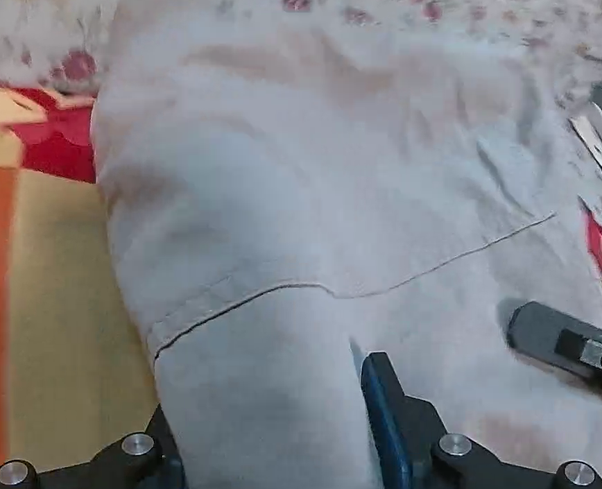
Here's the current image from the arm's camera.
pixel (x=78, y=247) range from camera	21.1cm
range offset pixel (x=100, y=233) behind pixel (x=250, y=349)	12.5cm
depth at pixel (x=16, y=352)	16.2cm
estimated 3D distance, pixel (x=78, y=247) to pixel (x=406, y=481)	20.4cm
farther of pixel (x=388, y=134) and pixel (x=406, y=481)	pixel (x=388, y=134)
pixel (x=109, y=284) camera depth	20.8cm
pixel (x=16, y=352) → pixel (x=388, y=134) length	19.3cm
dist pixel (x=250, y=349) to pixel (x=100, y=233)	16.5cm
